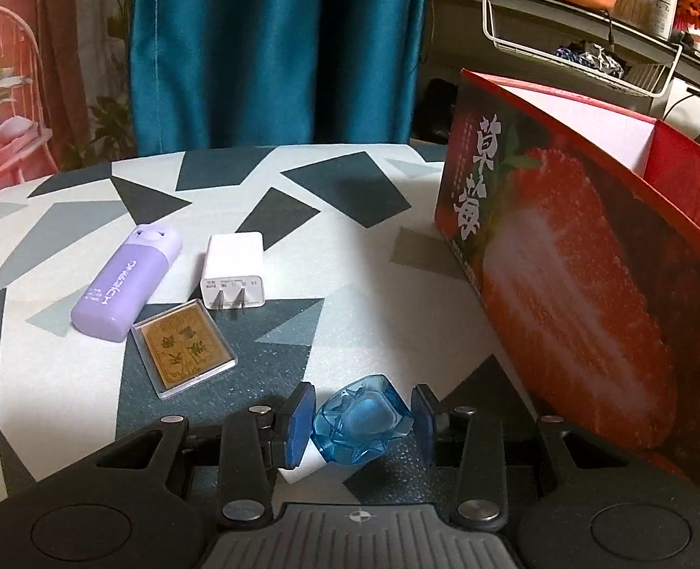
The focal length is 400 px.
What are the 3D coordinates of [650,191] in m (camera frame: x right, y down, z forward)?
(0.103, -0.033, 0.106)

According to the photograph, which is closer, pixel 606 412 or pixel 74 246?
pixel 606 412

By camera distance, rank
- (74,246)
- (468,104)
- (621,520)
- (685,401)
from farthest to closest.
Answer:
(74,246) > (468,104) > (685,401) > (621,520)

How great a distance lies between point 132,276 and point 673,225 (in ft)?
0.87

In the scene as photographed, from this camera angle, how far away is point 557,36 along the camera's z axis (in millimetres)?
559

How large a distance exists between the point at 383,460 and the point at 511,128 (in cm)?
18.3

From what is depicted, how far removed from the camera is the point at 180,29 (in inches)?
13.30

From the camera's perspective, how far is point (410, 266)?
280 mm

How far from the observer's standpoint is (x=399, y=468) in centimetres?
16.5

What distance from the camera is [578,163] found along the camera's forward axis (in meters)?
0.14

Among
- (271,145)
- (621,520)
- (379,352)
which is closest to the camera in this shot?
(621,520)

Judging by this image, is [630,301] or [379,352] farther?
[379,352]

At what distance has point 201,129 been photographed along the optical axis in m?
0.44

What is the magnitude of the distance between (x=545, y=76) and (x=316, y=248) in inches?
41.90

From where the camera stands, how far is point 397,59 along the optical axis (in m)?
0.46

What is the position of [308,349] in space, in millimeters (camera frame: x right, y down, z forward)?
(-23, 35, 215)

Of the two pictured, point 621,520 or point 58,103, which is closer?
point 621,520

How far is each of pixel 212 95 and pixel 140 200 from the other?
17.0 centimetres

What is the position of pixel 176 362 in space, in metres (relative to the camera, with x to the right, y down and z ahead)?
(-0.092, 0.040, 0.196)

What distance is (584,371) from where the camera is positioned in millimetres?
149

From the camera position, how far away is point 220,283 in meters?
0.22

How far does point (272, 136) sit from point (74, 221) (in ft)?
0.83

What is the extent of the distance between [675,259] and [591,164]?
0.06m
